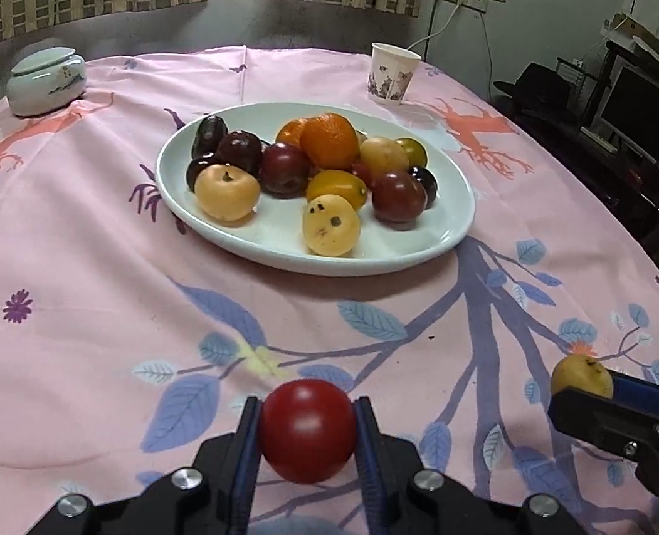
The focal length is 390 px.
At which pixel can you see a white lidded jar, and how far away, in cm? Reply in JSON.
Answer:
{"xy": [46, 81], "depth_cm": 39.6}

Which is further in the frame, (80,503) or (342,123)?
(342,123)

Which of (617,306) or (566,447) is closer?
(566,447)

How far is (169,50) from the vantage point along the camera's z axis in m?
0.992

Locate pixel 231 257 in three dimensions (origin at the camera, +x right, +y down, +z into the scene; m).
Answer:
(-0.062, -0.007, 0.238)

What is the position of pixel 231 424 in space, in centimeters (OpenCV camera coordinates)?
(-4.6, 7.4, 16.7)

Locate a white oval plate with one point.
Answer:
(451, 225)

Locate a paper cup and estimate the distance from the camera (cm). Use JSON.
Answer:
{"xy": [392, 72], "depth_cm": 48.8}

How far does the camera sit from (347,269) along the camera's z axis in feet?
0.707

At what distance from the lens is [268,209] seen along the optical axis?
0.933 ft

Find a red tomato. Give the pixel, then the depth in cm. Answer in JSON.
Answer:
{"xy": [308, 439], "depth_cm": 9.7}

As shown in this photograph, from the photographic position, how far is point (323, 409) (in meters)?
0.103

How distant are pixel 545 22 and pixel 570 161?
65.4cm

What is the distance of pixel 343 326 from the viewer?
223mm

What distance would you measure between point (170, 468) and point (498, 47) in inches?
61.50

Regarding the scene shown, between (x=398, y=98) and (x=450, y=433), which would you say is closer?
(x=450, y=433)

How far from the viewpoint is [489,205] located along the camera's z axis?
350mm

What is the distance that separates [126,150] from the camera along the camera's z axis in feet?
1.074

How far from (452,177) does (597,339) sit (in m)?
0.186

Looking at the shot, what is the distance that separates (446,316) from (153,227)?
0.691 feet

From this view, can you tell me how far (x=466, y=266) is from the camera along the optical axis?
285 mm
